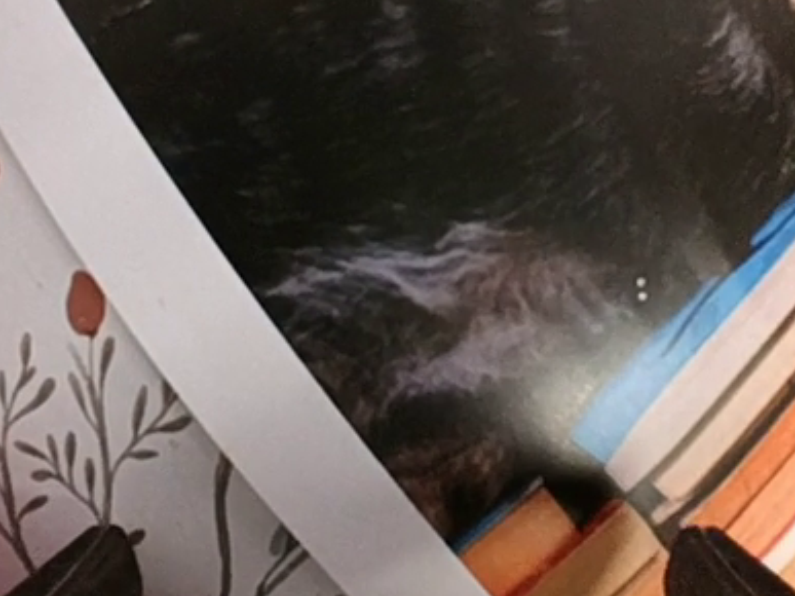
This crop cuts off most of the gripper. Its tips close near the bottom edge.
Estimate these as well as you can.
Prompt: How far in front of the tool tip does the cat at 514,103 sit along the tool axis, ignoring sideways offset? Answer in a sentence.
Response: Along where the gripper points, the separation between its tips and the cat at 514,103 is 1.6 in.

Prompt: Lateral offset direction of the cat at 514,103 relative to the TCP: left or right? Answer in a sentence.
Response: Relative to the gripper, the cat at 514,103 is on the right.

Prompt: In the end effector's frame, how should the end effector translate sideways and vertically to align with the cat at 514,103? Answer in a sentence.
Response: It's 0.7 in to the right and 2.3 in up in the gripper's frame.

